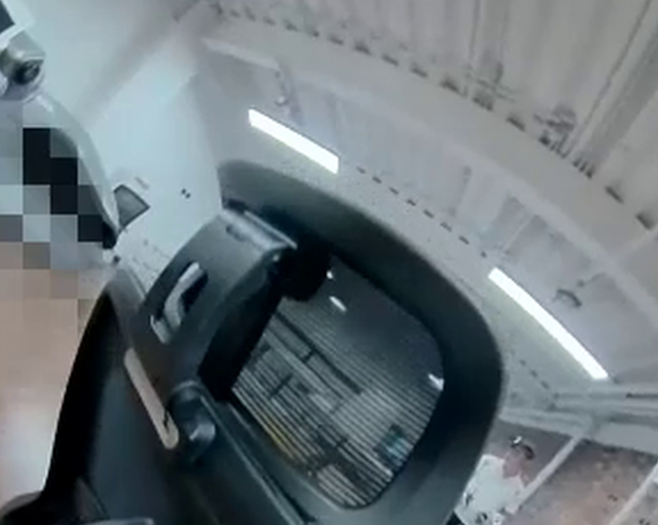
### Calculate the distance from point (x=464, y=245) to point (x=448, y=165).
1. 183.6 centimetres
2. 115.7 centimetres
2

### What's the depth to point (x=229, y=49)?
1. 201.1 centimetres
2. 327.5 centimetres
2

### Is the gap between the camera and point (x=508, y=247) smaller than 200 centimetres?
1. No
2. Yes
1

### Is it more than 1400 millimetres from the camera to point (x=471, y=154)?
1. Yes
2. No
1

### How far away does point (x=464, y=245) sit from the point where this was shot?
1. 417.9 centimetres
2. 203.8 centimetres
1

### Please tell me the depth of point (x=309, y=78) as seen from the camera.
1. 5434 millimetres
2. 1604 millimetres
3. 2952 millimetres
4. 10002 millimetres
3

